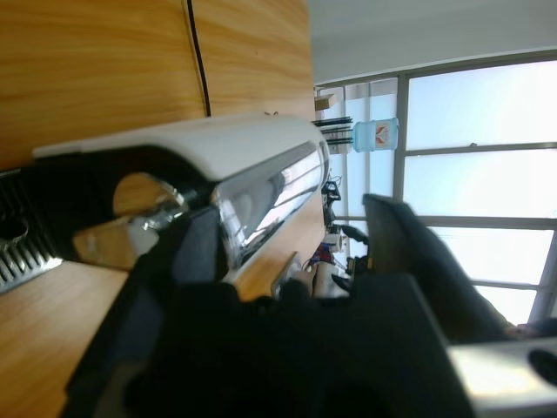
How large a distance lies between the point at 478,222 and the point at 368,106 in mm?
1321

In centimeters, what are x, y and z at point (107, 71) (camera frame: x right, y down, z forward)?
(-19.1, -16.6, 27.5)

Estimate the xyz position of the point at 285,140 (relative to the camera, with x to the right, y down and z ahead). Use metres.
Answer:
(0.001, -0.068, 0.206)

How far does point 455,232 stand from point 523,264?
1.892 feet

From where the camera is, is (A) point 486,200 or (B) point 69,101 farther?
(A) point 486,200

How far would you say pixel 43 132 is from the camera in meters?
0.228

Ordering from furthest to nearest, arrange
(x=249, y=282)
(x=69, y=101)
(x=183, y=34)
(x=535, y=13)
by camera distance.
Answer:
(x=535, y=13)
(x=249, y=282)
(x=183, y=34)
(x=69, y=101)

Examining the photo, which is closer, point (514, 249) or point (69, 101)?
point (69, 101)

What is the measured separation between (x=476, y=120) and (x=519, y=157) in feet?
1.343

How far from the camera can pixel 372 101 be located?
2.115 meters

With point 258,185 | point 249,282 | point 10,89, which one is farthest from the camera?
point 249,282

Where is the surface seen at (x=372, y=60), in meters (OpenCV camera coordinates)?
(0.649, -1.211, 1.889)

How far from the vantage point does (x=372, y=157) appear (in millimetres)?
2282

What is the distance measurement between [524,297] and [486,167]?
120.5 centimetres

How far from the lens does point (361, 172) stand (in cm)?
237.3

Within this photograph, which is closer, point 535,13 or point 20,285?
point 20,285

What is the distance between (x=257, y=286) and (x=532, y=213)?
2.411 meters

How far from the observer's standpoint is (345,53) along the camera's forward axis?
6.384 feet

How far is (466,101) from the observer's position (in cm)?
187.3

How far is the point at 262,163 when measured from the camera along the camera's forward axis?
0.545 ft

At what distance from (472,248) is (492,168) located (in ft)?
2.256

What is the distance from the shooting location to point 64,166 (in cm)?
17.2

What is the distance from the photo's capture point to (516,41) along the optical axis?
60.12 inches
